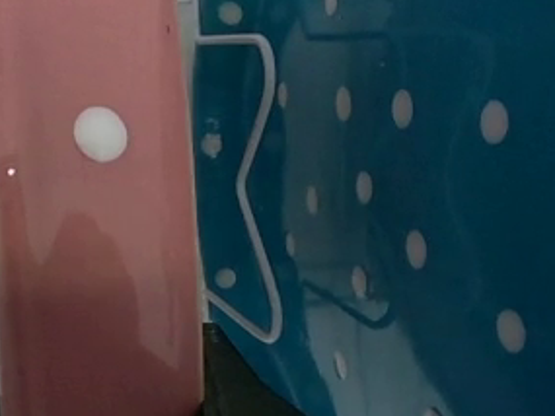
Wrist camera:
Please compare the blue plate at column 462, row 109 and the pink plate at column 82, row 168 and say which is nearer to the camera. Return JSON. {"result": "pink plate"}
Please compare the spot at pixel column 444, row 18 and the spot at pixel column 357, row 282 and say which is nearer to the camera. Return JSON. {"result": "spot at pixel column 444, row 18"}
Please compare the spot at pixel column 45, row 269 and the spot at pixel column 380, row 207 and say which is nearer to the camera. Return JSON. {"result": "spot at pixel column 45, row 269"}
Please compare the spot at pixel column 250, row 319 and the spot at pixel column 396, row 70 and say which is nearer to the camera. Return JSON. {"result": "spot at pixel column 396, row 70"}
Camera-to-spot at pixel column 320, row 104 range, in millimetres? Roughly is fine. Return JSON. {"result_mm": 204}
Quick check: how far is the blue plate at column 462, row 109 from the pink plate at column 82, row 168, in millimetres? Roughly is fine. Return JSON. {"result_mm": 80}
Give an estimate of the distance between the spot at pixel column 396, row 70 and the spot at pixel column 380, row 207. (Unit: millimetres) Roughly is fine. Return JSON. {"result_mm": 31}
